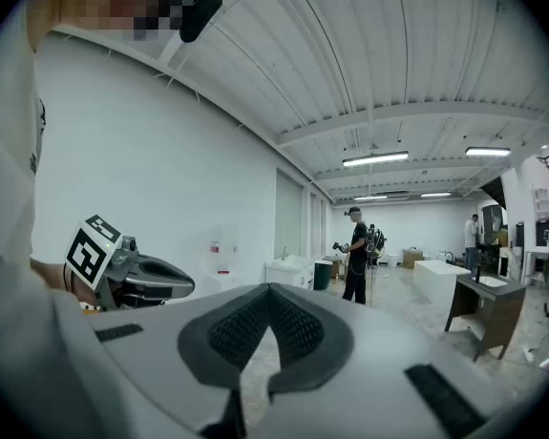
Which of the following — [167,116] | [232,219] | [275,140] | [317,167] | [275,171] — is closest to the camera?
[167,116]

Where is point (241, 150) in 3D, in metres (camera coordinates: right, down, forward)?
(-0.468, -0.975, 1.874)

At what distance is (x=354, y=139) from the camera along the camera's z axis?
88.66 inches

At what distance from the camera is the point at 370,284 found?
3215mm

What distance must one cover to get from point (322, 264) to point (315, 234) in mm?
1811

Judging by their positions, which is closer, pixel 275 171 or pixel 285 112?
pixel 285 112

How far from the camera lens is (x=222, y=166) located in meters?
1.622

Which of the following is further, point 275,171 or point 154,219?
point 275,171

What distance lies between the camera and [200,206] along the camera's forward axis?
1381 mm

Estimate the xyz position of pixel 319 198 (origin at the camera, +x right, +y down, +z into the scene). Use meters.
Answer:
(1.609, -0.762, 5.017)

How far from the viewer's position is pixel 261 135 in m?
2.014

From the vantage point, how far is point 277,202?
2.860 meters

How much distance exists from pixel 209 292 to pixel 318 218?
4238 mm

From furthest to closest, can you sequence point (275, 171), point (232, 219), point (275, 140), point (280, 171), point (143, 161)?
1. point (280, 171)
2. point (275, 171)
3. point (275, 140)
4. point (232, 219)
5. point (143, 161)

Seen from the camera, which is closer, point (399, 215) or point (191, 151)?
point (191, 151)

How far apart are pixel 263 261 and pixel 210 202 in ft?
3.991

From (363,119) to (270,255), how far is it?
96.92 inches

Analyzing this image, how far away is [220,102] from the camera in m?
1.321

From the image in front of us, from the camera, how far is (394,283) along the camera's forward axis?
3.053m

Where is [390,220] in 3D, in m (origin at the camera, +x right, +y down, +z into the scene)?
(4.745, 0.094, 5.062)

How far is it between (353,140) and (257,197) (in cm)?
206.2

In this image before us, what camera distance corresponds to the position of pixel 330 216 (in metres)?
5.673

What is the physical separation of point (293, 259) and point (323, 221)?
2.886m
